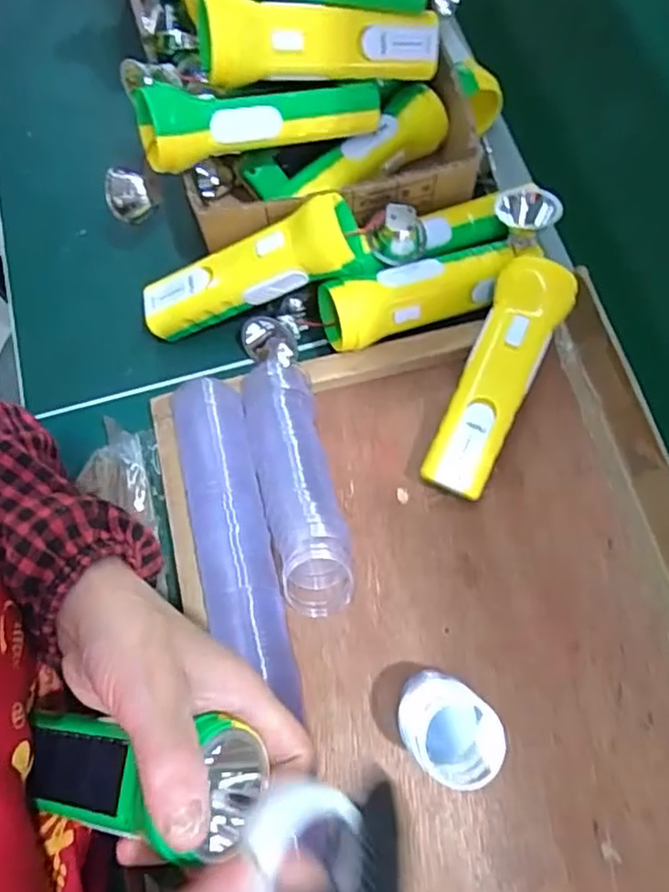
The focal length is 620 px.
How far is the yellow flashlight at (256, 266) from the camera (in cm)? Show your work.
Edges: (147, 330), (354, 219)
Physical size ≈ 16.9 cm
Size in the image = √((354 − 147)² + (330 − 219)²) = 235 px
Distance from the camera = focal length × physical size ÷ size in the image = 620 × 16.9 ÷ 235 = 44.6 cm
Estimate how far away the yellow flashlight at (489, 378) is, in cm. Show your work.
Edges: (551, 260), (440, 487)
Physical size ≈ 17.1 cm
Size in the image = √((551 − 440)² + (487 − 260)²) = 253 px
Distance from the camera = focal length × physical size ÷ size in the image = 620 × 17.1 ÷ 253 = 41.9 cm
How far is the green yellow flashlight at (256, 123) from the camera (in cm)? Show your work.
Edges: (136, 124), (379, 124)
Physical size ≈ 16.6 cm
Size in the image = 379 − 136 = 243 px
Distance from the camera = focal length × physical size ÷ size in the image = 620 × 16.6 ÷ 243 = 42.4 cm
